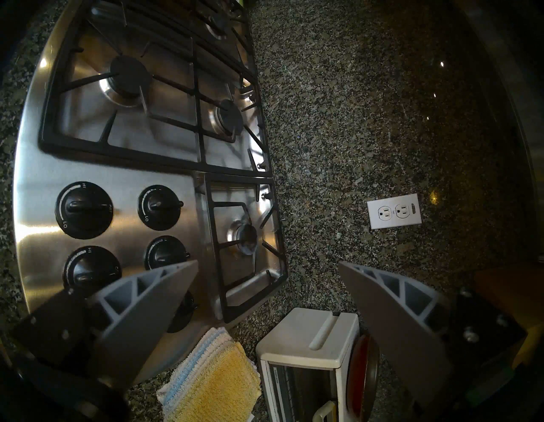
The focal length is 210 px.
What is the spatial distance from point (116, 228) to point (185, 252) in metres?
0.108

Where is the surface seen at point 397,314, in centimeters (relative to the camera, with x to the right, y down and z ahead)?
(4.6, 3.8, 6.7)

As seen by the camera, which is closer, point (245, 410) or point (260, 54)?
point (245, 410)

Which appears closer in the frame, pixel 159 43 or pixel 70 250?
pixel 70 250

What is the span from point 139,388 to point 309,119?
0.669 meters

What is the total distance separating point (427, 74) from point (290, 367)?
72.0cm

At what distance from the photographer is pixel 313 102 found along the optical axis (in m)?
0.556

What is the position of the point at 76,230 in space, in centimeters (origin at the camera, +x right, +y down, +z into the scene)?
(-21.6, 2.5, 20.1)

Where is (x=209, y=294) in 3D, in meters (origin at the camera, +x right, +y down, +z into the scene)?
(-0.103, 0.149, 0.350)

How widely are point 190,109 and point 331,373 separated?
0.550m

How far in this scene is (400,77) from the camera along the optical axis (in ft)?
1.423

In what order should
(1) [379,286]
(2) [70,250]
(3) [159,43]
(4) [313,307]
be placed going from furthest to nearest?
(4) [313,307] → (3) [159,43] → (2) [70,250] → (1) [379,286]

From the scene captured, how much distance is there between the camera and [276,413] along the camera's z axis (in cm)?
38.6

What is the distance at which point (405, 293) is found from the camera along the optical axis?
7.2 centimetres

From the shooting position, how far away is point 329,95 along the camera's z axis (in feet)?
1.746

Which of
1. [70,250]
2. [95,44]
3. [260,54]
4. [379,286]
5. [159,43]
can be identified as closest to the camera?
[379,286]

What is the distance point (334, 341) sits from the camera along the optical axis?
398 mm

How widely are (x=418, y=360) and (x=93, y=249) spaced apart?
0.300m

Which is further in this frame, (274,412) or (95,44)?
(274,412)

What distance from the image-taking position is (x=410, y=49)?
0.411 meters

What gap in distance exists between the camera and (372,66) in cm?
46.7

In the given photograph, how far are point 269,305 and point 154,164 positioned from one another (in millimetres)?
417

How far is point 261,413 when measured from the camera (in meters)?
0.390
